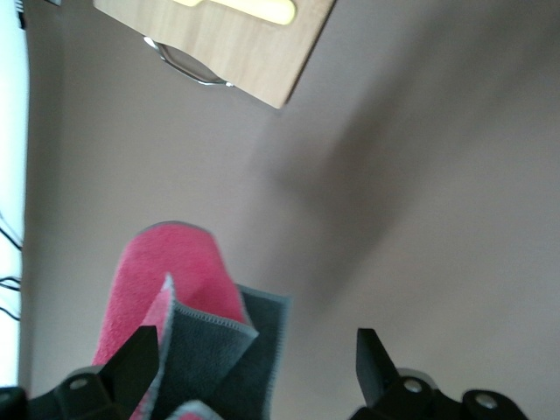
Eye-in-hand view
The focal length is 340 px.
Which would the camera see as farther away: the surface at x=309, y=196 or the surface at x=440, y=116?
the surface at x=309, y=196
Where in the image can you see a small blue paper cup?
I can't answer that: there isn't a small blue paper cup in the photo.
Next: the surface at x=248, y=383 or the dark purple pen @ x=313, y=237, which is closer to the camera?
I can't see the dark purple pen here.
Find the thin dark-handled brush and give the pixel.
There isn't a thin dark-handled brush in this view.
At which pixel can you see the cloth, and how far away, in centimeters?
x=171, y=262, 19.6 cm
